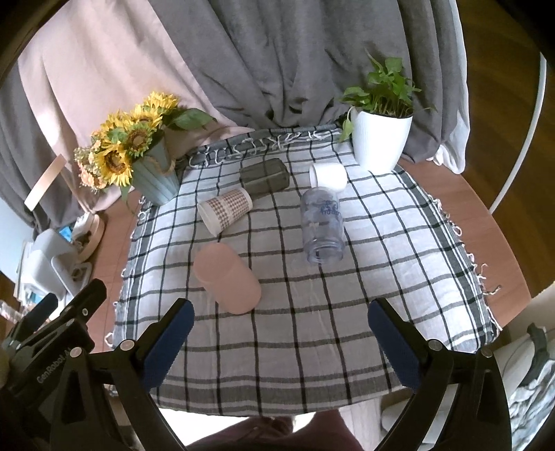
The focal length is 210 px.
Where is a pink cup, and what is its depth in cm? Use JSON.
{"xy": [225, 277], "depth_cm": 23.9}
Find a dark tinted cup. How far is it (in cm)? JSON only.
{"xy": [265, 180], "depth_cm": 42.0}
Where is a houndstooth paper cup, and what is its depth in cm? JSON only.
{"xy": [225, 210], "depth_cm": 37.5}
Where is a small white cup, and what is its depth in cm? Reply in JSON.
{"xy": [327, 176], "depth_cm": 38.2}
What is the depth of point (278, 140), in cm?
53.8
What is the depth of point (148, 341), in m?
0.066
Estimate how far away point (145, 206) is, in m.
0.512
